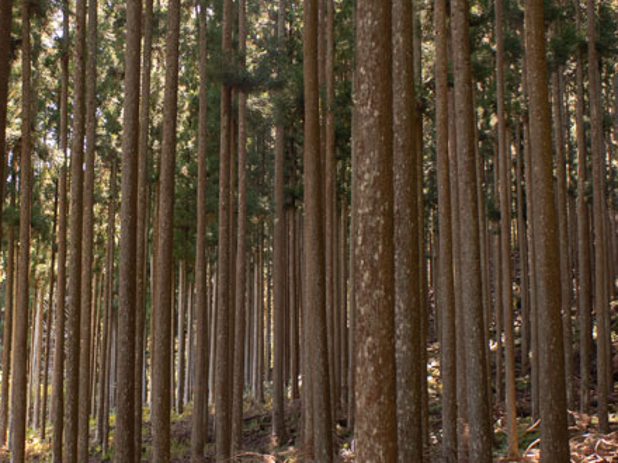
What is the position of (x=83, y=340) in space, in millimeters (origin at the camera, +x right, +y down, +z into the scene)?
(-4112, 1986, 14967)

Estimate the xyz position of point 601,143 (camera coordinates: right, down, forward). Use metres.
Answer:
(6.17, -1.86, 19.10)

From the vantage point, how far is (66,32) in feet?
51.7

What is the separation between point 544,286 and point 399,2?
4050 mm

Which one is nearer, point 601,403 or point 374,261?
point 374,261

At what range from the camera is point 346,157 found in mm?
20823

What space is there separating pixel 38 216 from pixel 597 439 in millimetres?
15049

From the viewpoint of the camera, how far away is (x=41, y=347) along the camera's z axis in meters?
33.2

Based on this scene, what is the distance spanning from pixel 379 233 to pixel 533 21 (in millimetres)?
6474

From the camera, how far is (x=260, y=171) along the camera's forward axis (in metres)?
26.3

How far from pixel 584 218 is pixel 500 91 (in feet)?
11.2

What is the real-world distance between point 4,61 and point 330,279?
34.1 feet

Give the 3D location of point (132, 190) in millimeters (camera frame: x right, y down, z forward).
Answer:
(-2290, -538, 10768)

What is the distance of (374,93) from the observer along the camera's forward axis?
647 cm

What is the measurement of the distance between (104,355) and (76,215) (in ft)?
44.3

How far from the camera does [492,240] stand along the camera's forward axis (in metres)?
33.4

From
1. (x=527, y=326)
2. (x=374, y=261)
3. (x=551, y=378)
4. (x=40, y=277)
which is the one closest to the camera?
(x=374, y=261)

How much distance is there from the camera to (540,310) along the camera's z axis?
38.6 feet

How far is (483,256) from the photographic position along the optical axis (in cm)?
1779

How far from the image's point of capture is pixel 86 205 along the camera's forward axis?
1423 cm

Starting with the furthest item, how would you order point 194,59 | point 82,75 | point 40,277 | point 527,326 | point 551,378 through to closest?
1. point 40,277
2. point 527,326
3. point 194,59
4. point 82,75
5. point 551,378

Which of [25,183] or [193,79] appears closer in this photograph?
[25,183]

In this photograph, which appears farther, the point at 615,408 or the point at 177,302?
the point at 177,302
